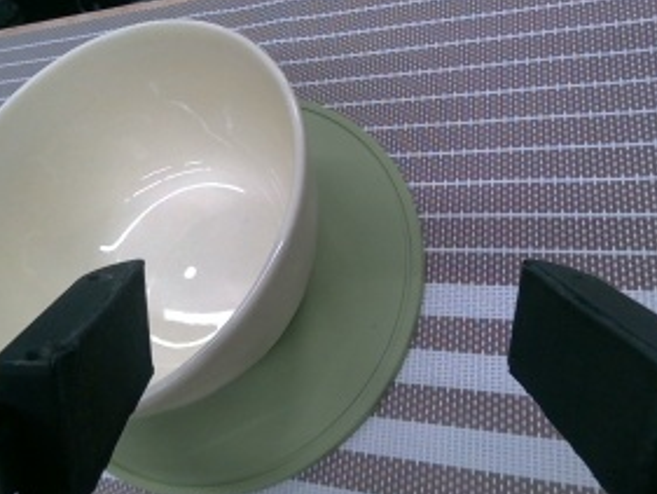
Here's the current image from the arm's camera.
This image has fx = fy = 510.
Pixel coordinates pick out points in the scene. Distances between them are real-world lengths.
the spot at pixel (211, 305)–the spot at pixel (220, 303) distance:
0.4 cm
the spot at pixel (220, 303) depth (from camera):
18.7 cm
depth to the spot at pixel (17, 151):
16.9 cm
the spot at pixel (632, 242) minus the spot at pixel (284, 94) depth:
3.1 cm
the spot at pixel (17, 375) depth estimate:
6.1 cm
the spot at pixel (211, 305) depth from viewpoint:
18.7 cm
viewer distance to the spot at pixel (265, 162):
19.4 cm
